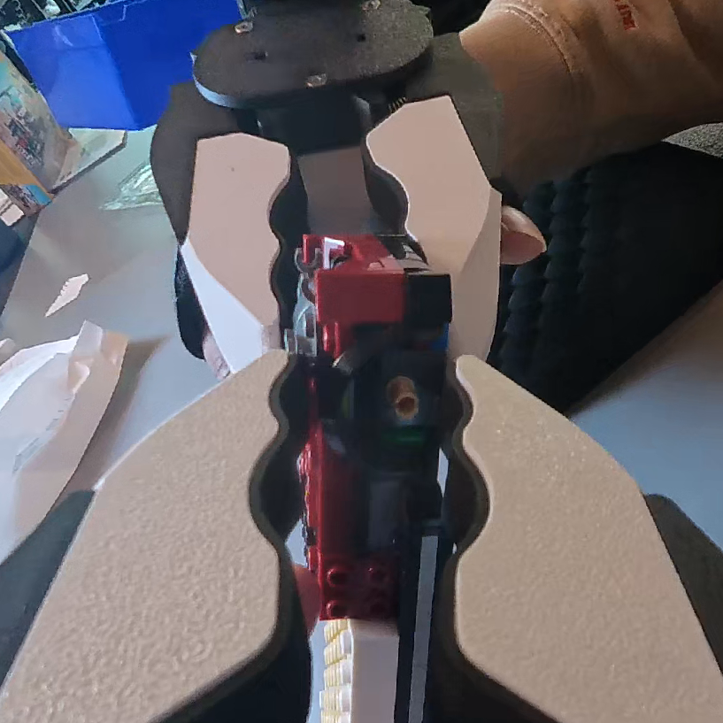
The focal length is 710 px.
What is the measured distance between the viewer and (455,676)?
0.07 m

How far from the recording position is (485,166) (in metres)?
0.18

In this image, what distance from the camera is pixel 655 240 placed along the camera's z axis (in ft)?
1.01

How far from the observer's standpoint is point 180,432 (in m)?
0.10

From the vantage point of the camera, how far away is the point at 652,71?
295 mm

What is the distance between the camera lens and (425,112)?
20.1 cm

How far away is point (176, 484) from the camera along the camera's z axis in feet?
0.31
